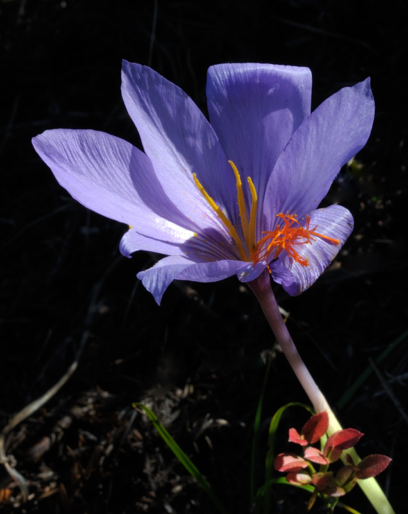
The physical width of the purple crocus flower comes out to 6 cm.
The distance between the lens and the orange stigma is 16 cm.
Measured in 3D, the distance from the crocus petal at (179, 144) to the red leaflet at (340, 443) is 8 cm.
